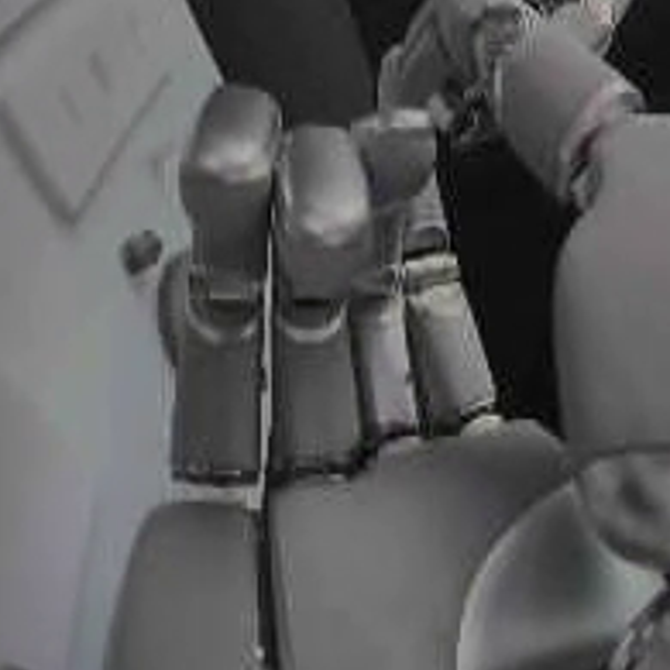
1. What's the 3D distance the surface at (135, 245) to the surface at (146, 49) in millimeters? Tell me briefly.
They're about 95mm apart.
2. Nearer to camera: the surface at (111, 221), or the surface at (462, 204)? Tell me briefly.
the surface at (111, 221)
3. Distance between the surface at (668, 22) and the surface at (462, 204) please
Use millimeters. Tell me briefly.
My estimate is 765mm.
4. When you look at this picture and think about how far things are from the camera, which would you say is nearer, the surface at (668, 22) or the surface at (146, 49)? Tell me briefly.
The surface at (146, 49) sits closer.
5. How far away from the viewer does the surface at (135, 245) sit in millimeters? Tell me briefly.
That's 221mm.
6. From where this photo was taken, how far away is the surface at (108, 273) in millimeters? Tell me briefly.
Its depth is about 214mm.
